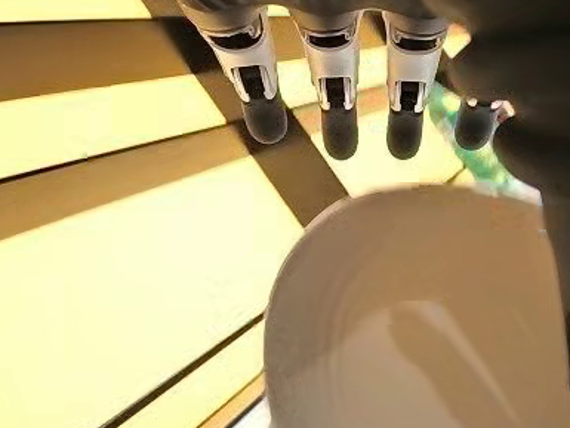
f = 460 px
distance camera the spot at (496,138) 6.9 centimeters
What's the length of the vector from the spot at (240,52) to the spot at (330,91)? 3.9 centimeters
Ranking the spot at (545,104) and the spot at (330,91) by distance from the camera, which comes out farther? The spot at (330,91)
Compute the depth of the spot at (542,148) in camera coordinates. 6.0 centimeters
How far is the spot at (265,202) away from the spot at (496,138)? 79.5 centimeters
